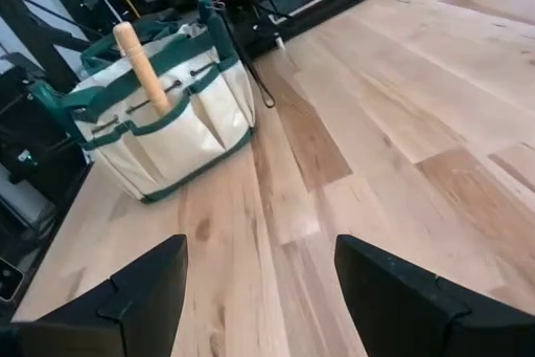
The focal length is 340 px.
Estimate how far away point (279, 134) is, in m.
0.404
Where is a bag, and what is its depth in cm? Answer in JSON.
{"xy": [158, 150], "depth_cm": 36.6}
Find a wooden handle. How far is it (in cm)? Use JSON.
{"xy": [122, 30], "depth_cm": 31.6}
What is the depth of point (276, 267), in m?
0.264
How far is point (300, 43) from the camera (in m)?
0.595
